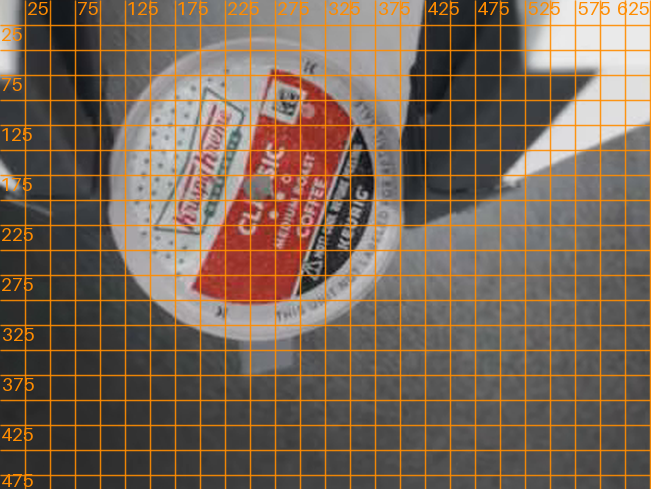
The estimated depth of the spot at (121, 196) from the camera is 0.116 metres.
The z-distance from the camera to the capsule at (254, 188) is 0.120 metres.
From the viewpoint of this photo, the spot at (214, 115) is 0.118 metres away.
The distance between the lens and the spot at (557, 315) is 0.359 metres.
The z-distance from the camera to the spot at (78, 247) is 0.283 metres.
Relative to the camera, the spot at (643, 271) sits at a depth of 0.367 metres.
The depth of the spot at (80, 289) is 0.288 metres.
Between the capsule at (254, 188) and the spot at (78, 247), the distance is 0.176 metres.
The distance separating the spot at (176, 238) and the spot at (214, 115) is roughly 0.016 metres.
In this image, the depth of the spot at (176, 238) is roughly 0.118 metres.
